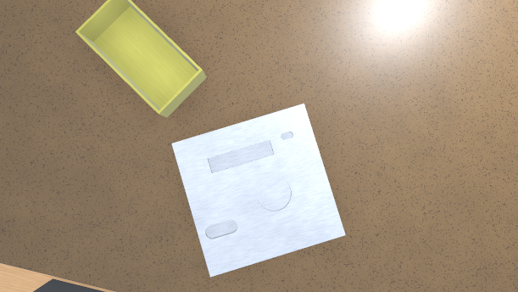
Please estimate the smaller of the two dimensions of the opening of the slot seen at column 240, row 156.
0.9 inches
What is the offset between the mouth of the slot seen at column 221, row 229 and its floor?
0.2 inches
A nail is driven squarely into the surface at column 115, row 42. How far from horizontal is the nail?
90°
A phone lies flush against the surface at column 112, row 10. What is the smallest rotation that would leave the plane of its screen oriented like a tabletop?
90°
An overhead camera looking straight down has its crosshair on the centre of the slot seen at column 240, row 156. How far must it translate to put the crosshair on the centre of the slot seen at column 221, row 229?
4.3 inches
